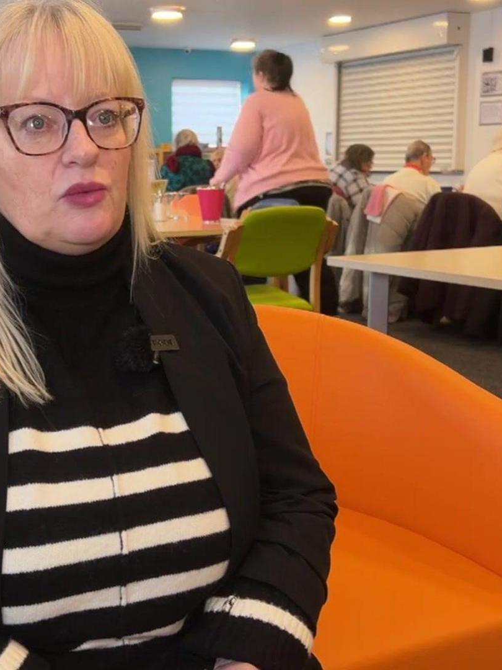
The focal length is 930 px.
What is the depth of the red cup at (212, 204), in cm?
345.9
